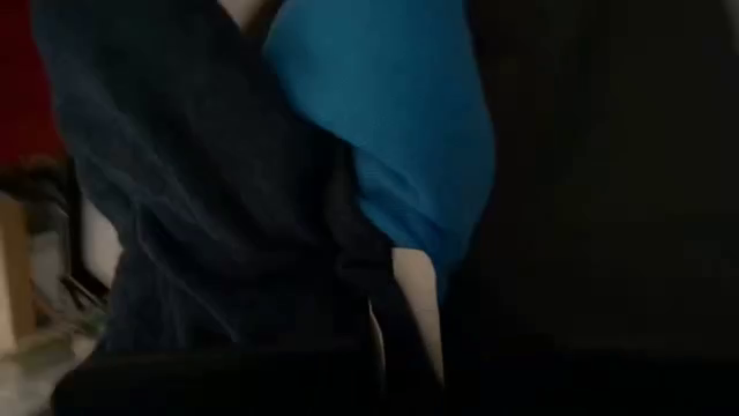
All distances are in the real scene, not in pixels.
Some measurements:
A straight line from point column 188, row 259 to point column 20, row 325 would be 23.6 inches long.
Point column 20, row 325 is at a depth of 20.6 inches.
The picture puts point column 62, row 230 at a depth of 17.0 inches.
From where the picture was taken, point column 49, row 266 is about 18.8 inches away.
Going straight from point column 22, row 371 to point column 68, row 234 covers 8.4 inches.
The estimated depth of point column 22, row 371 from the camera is 10.3 inches.
